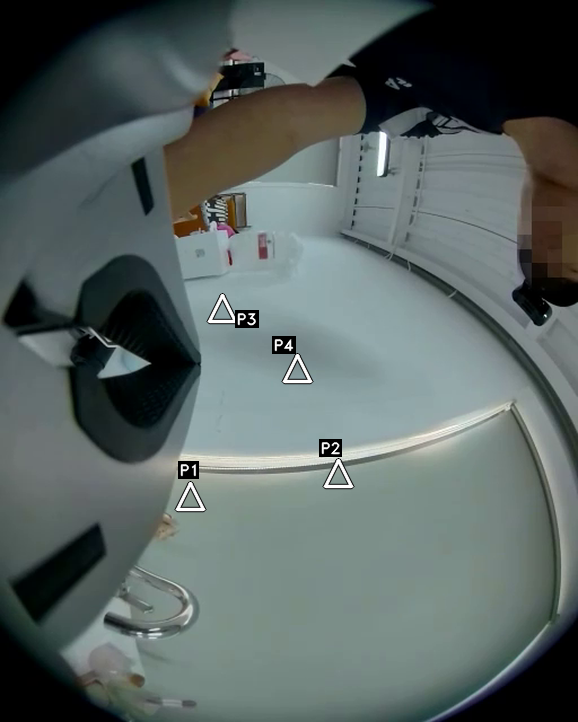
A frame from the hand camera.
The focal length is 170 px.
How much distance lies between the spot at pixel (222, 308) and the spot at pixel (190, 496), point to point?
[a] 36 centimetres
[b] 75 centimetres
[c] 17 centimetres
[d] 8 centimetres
b

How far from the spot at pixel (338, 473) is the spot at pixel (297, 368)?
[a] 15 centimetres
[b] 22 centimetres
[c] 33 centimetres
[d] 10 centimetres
c

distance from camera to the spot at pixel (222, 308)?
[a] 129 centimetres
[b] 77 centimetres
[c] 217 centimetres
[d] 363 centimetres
b

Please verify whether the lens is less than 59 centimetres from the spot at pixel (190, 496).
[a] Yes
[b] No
a

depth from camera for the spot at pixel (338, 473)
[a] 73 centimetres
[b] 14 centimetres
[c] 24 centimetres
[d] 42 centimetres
d

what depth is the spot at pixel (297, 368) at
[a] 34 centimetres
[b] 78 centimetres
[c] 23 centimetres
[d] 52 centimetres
d

